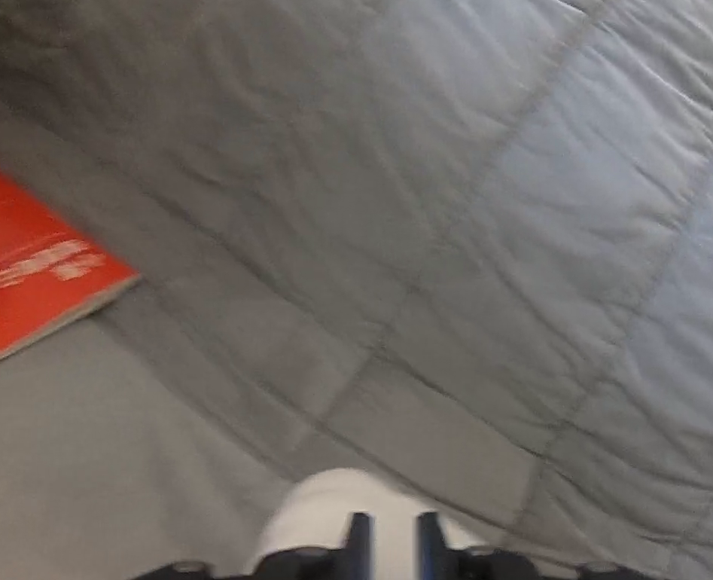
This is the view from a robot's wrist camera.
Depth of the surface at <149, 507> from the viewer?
0.244 m
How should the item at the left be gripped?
By its edge, gently
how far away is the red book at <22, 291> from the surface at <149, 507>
0.159 m
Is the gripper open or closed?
Slightly open
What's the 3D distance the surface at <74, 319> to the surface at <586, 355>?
0.326 m
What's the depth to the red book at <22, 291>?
0.302 m
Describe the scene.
A grey quilted cover with stitched seams and wrinkles fills most of the view. The corner of a red book-like item with pale markings shows at the left. Dark gripper fingers and a rounded white shape are at the bottom.
